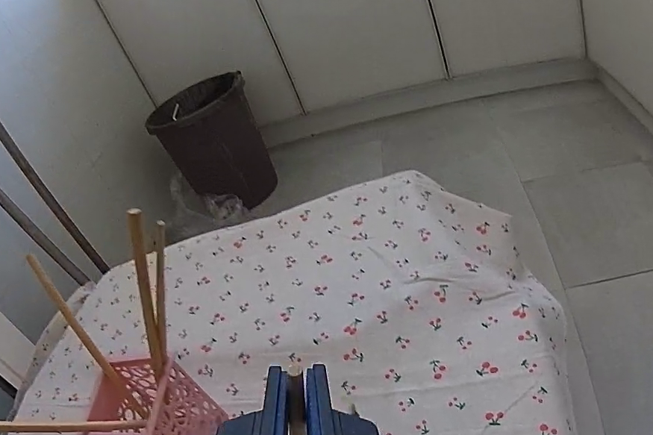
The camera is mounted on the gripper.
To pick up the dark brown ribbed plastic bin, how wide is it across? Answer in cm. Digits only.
22.2
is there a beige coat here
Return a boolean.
false
